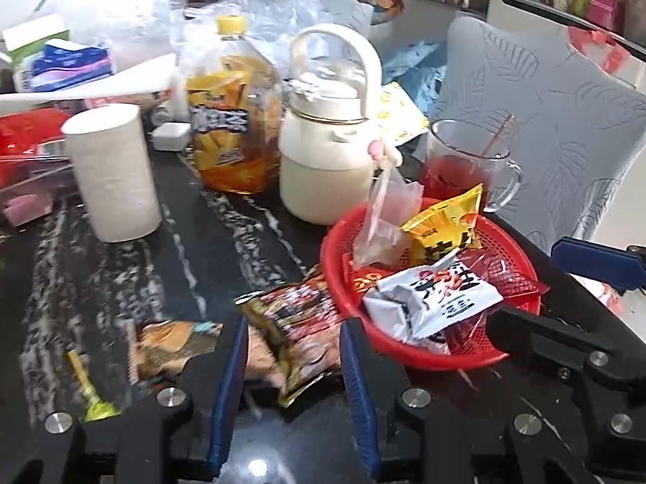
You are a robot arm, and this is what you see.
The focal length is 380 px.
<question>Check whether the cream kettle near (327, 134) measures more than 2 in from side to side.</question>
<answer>Yes</answer>
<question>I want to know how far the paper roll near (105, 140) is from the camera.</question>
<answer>Approximately 29.9 cm</answer>
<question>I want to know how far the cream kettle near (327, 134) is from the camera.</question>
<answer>Approximately 31.9 cm</answer>
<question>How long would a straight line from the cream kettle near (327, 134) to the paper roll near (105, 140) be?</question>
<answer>Approximately 19.6 cm</answer>
